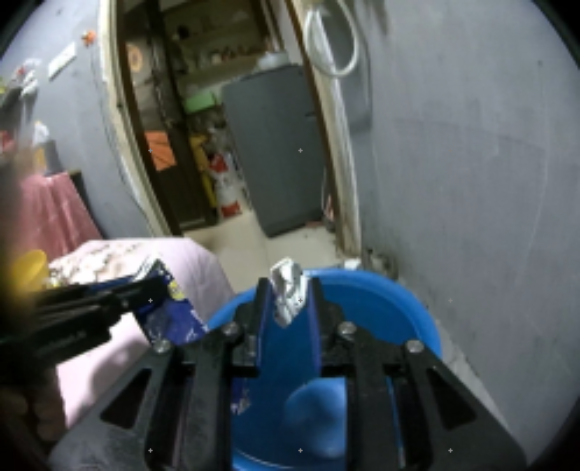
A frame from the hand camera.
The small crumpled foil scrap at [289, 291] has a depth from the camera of 0.119 meters.
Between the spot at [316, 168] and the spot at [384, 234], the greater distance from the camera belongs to the spot at [316, 168].
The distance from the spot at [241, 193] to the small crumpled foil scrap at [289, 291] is 1.586 meters.
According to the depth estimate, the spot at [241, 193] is 1.639 meters from the camera.
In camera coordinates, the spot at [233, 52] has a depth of 1.423 meters.
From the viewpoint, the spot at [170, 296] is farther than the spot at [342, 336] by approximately 0.077 meters.
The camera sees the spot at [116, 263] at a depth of 0.274 meters.
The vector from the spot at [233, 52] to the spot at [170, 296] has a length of 2.064 meters.
